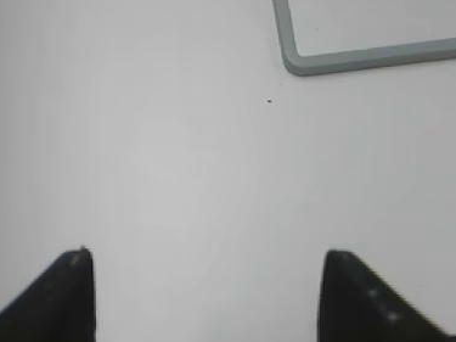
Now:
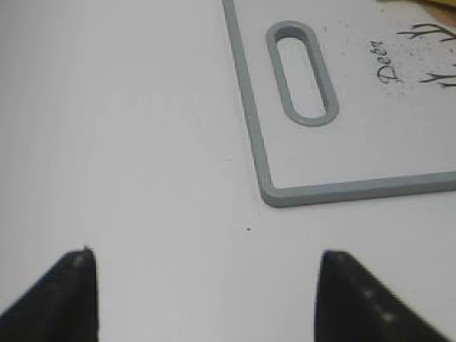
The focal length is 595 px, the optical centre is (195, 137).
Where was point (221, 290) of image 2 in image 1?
[240, 168]
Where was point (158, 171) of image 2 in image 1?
[169, 35]
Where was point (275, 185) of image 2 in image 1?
[299, 53]
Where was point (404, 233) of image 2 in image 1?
[440, 104]
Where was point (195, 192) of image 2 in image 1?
[210, 60]
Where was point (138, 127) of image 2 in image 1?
out of view
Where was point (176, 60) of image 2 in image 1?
out of view
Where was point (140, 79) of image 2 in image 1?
out of view
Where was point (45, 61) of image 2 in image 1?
out of view
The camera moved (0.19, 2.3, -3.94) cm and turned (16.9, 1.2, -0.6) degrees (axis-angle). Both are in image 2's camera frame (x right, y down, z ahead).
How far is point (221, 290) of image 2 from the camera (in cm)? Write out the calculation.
In image 1: (240, 168)
Lens distortion: small
With the camera's turn undone = (240, 168) rotated by (-16.9, -1.2, 0.6) degrees = (228, 352)
Disparity in y = 352 - 290 = 62 px
Pixels from centre = 352 - 137 = 215 px
Depth = (focal length · move down - pixels from centre · move ahead) / disparity = (595 · 2.3 - 215 · (-3.94)) / 62 = (1368.5 - (-847.1)) / 62 = 2215.6 / 62 = 35.7 cm
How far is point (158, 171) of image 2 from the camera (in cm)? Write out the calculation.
In image 1: (169, 35)
Lens distortion: small
With the camera's turn undone = (169, 35) rotated by (-16.9, -1.2, 0.6) degrees = (157, 212)
Disparity in y = 212 - 171 = 41 px
Pixels from centre = 212 - 137 = 75 px
Depth = (focal length · move down - pixels from centre · move ahead) / disparity = (595 · 2.3 - 75 · (-3.94)) / 41 = (1368.5 - (-295.5)) / 41 = 1664 / 41 = 40.6 cm
